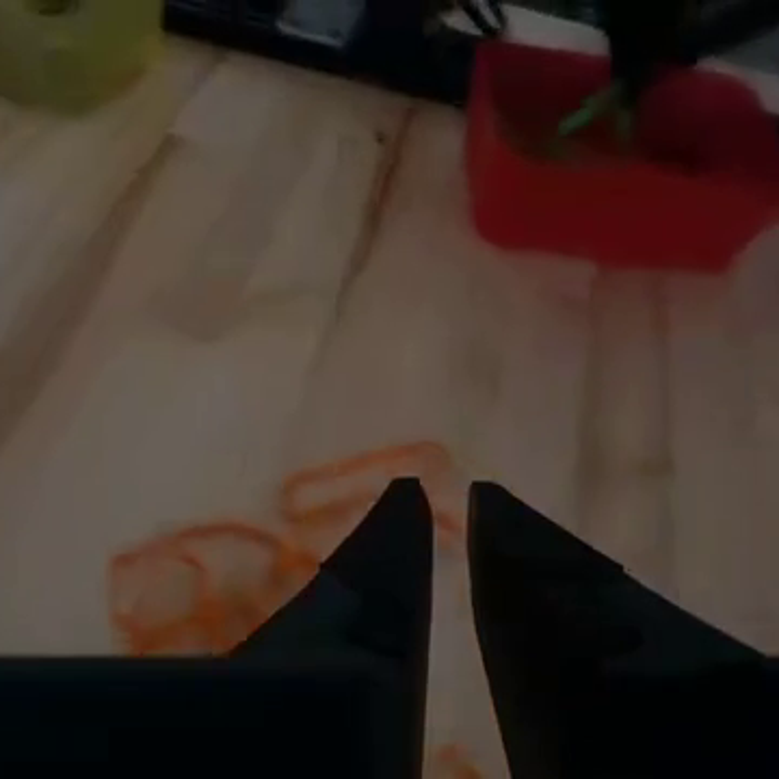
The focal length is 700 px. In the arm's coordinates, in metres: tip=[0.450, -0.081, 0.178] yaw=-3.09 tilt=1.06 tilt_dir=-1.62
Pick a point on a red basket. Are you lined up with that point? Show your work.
Red basket: at (671, 206)
Spot straight below the gripper: (331, 775)
Error right in the image ≈ 0.169 m
Error up in the image ≈ 0.279 m
Image right, in the arm's axes = (cos(yaw), sin(yaw)) = (cos(-3.09), sin(-3.09)) = (-0.999, -0.052)
Image up, in the arm's axes = (-sin(yaw), cos(yaw)) = (0.052, -0.999)
Move = error right · image right + error up · image up = 0.169 · (-0.999, -0.052) + 0.279 · (0.052, -0.999) = (-0.154, -0.288) m
Target = tip + move = (0.450, -0.081) + (-0.154, -0.288) = (0.296, -0.369) m
Distance to move = √((-0.154)² + (-0.288)²) = 0.327 m
Lined up (within 0.02 m)? 0.327 ≥ 0.02, so no
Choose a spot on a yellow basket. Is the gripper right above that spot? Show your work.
Yellow basket: at (50, 53)
Spot straight below the gripper: (331, 775)
Error right in the image ≈ -0.187 m
Error up in the image ≈ 0.351 m
Image right, in the arm's axes = (cos(yaw), sin(yaw)) = (cos(-3.09), sin(-3.09)) = (-0.999, -0.052)
Image up, in the arm's axes = (-sin(yaw), cos(yaw)) = (0.052, -0.999)
Move = error right · image right + error up · image up = -0.187 · (-0.999, -0.052) + 0.351 · (0.052, -0.999) = (0.205, -0.341) m
Target = tip + move = (0.450, -0.081) + (0.205, -0.341) = (0.655, -0.422) m
Distance to move = √(0.205² + (-0.341)²) = 0.398 m
Lined up (within 0.02 m)? 0.398 ≥ 0.02, so no
